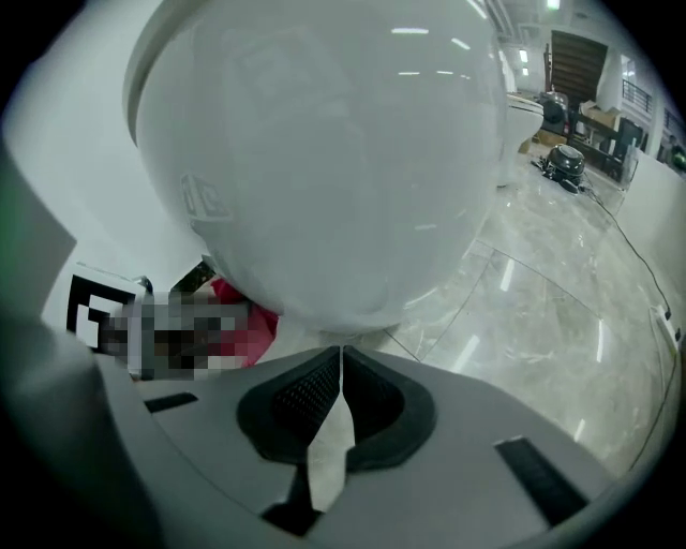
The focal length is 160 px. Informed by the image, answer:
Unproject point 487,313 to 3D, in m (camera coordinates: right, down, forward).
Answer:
(0.312, 0.089, 0.280)

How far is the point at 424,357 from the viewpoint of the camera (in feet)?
0.896

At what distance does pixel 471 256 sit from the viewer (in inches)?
14.60

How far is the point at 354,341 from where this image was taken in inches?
12.92

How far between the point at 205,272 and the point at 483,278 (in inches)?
40.51

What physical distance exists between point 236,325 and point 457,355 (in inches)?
14.61

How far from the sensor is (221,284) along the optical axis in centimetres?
17.4

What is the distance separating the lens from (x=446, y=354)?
10.39 inches

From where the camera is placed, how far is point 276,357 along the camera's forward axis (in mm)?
348

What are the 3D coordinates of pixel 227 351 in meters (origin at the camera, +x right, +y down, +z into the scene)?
(-0.141, 0.095, 0.161)

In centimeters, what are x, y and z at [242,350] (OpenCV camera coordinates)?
(-12.9, 9.9, 17.7)

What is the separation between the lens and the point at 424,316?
0.320 meters

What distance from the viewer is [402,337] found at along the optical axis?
0.309m

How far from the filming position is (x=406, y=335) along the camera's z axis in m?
0.309
